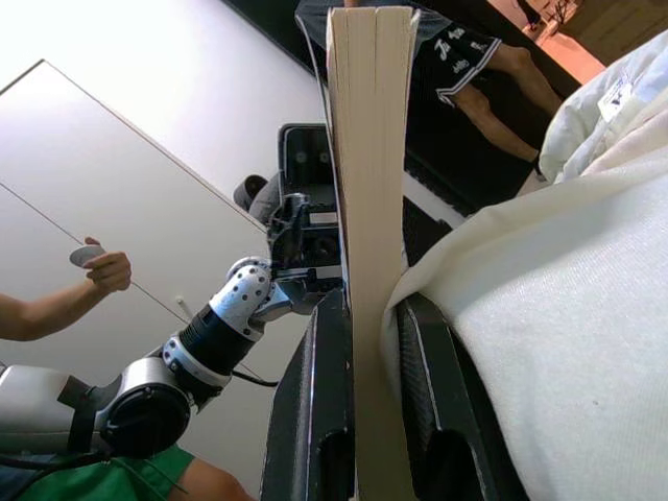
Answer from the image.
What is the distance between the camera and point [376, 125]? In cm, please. Estimated at 8.8 cm.
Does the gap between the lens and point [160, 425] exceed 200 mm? Yes
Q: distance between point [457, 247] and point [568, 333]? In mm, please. Just about 31 mm.
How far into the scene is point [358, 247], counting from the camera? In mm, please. Close to 90 mm.
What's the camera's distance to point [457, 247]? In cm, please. I'd say 9.7 cm.
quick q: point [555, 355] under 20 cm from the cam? Yes
